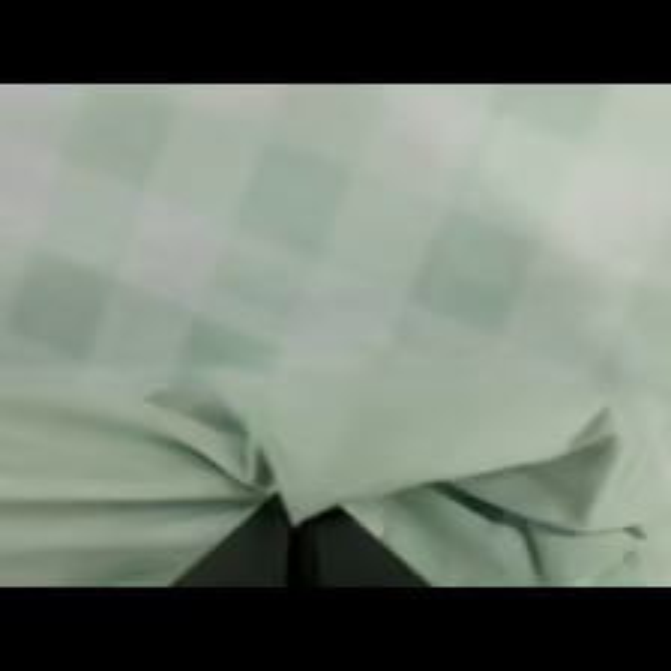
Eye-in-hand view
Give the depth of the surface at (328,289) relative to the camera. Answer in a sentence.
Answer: The surface at (328,289) lies at roughly 26.5 centimeters from the camera.
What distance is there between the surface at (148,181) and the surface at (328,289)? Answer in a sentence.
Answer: The Euclidean distance from the surface at (148,181) to the surface at (328,289) measures 8.0 centimeters.
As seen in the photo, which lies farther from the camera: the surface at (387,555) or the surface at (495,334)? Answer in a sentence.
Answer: Between the surface at (387,555) and the surface at (495,334), the more distant from the lens is the surface at (495,334).
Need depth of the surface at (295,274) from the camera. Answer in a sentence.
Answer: From the lens, the surface at (295,274) is about 26.5 centimeters away.
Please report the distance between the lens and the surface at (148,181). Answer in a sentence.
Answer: The distance between the camera and the surface at (148,181) comes out to 26.3 centimeters.
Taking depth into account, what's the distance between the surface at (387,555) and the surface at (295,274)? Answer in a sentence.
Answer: In the real scene, the surface at (387,555) and the surface at (295,274) are separated by 14.3 centimeters, point to point.
